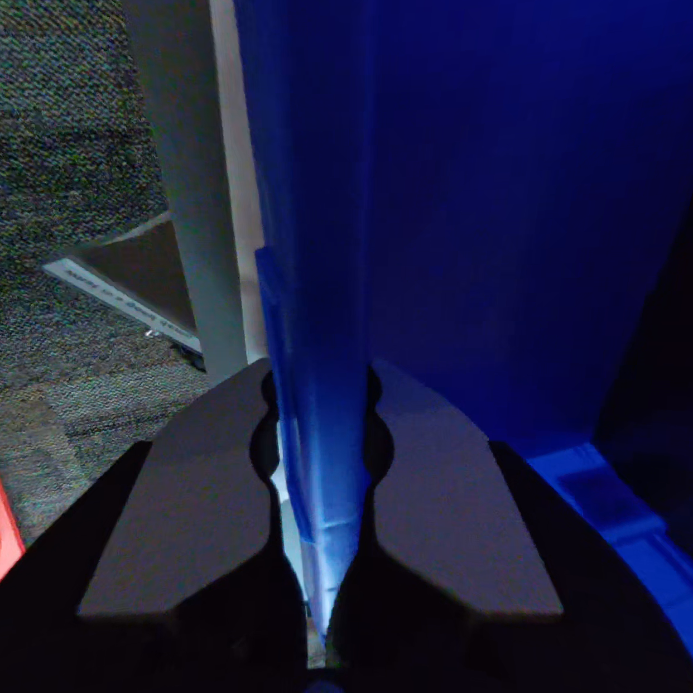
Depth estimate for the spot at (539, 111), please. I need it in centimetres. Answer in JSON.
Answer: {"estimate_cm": 13.6}
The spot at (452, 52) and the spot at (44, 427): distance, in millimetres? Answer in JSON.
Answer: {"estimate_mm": 962}
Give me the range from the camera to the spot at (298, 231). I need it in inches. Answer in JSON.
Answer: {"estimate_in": 3.1}
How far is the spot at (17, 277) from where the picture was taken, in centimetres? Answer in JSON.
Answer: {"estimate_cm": 70.8}
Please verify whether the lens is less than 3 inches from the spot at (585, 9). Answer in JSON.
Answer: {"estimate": false}
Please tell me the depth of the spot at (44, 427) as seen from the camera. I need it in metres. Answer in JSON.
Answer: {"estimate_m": 0.828}
